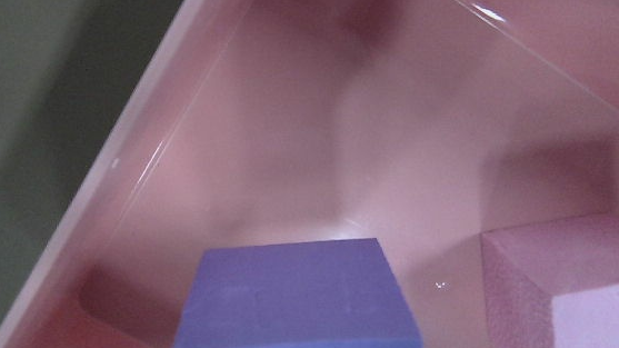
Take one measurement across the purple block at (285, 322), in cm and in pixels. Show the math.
Real size ≈ 5.6 cm
Edges: (180, 322), (415, 322)
Size in pixels = 415 − 180 = 235 px
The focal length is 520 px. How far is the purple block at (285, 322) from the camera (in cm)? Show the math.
Distance from the camera = focal length × real size ÷ size in pixels = 520 × 5.6 ÷ 235 = 12.4 cm
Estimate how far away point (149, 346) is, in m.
0.27
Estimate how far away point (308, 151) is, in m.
0.24
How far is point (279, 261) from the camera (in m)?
0.15
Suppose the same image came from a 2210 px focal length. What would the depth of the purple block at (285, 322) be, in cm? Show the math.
Distance from the camera = focal length × real size ÷ size in pixels = 2210 × 5.6 ÷ 235 = 52.7 cm
